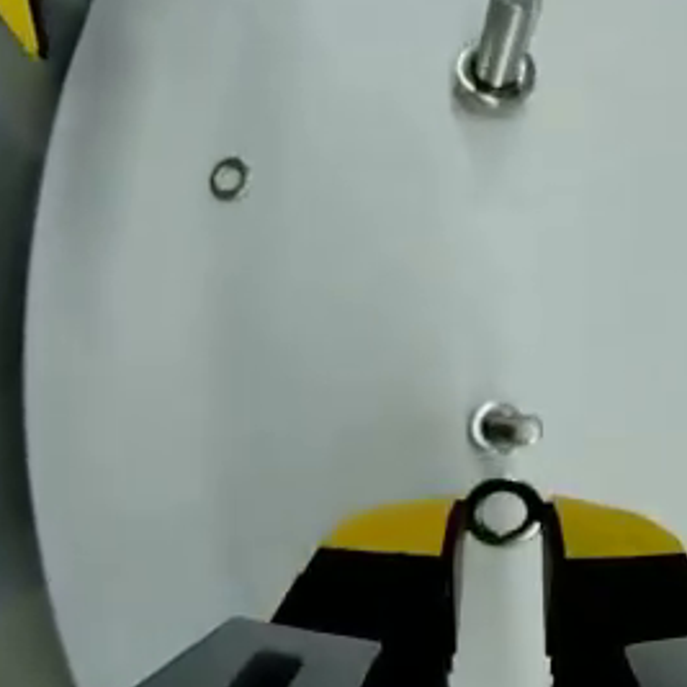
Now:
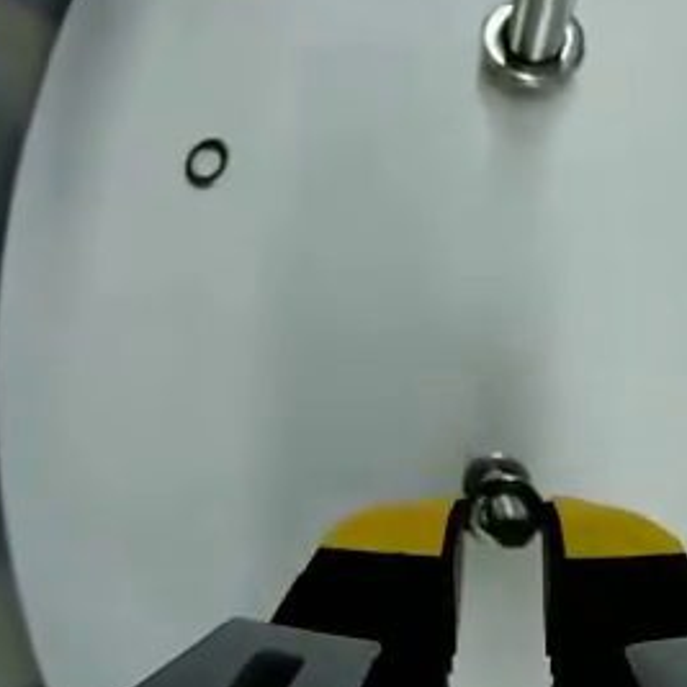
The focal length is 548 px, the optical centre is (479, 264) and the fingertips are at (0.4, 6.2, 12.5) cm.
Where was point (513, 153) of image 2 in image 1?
[485, 170]
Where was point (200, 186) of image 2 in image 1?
[222, 199]
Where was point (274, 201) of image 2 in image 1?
[285, 216]
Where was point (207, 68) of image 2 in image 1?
[220, 96]
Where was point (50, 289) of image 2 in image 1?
[80, 295]
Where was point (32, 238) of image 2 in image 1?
[58, 252]
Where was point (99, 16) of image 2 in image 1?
[110, 45]
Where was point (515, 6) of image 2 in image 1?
[482, 43]
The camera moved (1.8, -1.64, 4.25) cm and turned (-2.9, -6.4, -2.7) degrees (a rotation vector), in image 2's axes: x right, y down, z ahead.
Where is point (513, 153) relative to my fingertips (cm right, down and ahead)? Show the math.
Match in image 1: (485, 170)
Lens distortion: small
Corrected for the turn = (485, 170) rotated by (2.9, 6.4, 2.7) degrees = (552, 142)
Shift in x = 552 - 513 = 39 px
Pixels from centre = 552 - 479 = 73 px
Depth = (focal length * move right - pixels from centre * move ahead) / shift = (548 * 1.8 - 73 * 4.25) / 39 = (986.4 - 310.25) / 39 = 676.15 / 39 = 17.3 cm
Right of the camera = (x - centre x) * depth / focal length = (513 - 479) * 17.3 / 548 = 1.1 cm
Down from the camera = (y - centre y) * depth / focal length = (153 - 264) * 17.3 / 548 = -3.5 cm
Offset = (right, down, depth) - fingertips = (1.1, -3.5, 17.3) - (0.4, 6.2, 12.5) = (0.7, -9.7, 4.8) cm
Between the fingers? no
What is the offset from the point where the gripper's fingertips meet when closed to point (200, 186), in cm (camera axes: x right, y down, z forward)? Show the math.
Match in image 1: (222, 199)
Lens distortion: large, but it has little effect on this depth
Corrected for the turn = (222, 199) rotated by (2.9, 6.4, 2.7) degrees = (295, 164)
Shift in x = 295 - 200 = 95 px
Pixels from centre = 295 - 479 = -184 px
Depth = (focal length * move right - pixels from centre * move ahead) / shift = (548 * 1.8 - (-184) * 4.25) / 95 = (986.4 - (-782)) / 95 = 1768.4 / 95 = 18.6 cm
Right of the camera ≈ -10.5 cm
Down from the camera ≈ -3.0 cm
Offset = (right, down, depth) - fingertips = (-10.5, -3.0, 18.6) - (0.4, 6.2, 12.5) = (-10.9, -9.2, 6.1) cm
Between the fingers? no
